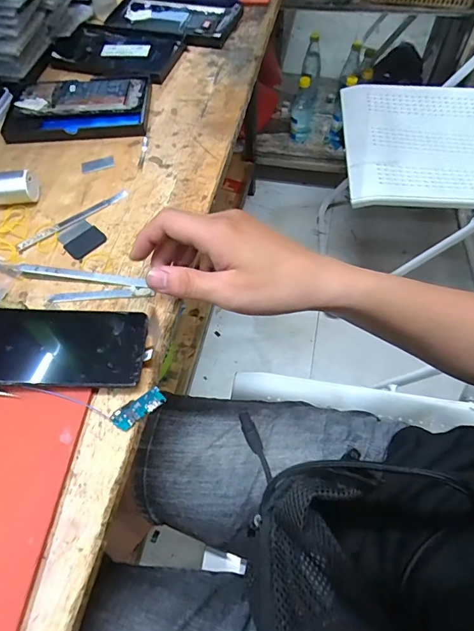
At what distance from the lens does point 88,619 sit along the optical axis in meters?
0.34

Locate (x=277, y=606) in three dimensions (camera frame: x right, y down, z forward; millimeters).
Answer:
(27, 198, 287)

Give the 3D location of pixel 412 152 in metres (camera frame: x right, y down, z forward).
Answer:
(0.384, -0.359, 0.959)

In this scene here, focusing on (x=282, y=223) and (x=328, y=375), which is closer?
(x=328, y=375)

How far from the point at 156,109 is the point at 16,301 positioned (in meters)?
0.32

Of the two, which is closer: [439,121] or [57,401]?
[57,401]

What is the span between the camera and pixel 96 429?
0.33 meters

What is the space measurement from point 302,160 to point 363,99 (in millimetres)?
385

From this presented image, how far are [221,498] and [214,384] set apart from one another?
67.1 cm

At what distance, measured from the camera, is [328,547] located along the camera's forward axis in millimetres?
304

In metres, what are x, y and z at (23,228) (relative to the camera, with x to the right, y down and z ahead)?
(-0.226, -0.092, 0.444)

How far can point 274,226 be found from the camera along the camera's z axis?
1.43 meters

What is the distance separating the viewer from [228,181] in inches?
51.71

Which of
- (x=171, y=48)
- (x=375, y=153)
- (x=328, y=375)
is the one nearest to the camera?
(x=171, y=48)

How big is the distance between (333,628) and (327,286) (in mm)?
231

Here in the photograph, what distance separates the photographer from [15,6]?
49.2 centimetres

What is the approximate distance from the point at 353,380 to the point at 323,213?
0.61 m

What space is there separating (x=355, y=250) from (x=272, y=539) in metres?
1.21

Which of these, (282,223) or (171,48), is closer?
(171,48)

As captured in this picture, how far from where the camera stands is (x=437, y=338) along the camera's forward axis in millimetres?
361

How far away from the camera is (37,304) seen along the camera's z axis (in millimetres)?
394

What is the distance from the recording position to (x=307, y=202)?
1.52m

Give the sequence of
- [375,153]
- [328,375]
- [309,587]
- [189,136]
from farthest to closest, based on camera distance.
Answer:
[328,375]
[375,153]
[189,136]
[309,587]
